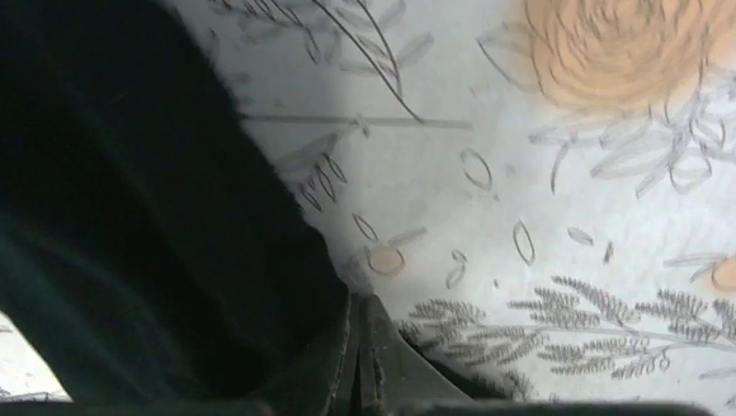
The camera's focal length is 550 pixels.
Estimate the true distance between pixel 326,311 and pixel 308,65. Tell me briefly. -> Best guess: 0.064 metres.
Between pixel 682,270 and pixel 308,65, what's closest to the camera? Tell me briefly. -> Pixel 308,65, it seems.
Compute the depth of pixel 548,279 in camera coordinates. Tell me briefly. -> Around 0.143 metres.
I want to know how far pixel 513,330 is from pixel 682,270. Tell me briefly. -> 0.046 metres
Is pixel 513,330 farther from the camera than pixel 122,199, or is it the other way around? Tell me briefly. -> Pixel 513,330 is the more distant one.
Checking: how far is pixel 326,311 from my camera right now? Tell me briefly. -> It's roughly 0.145 metres from the lens.
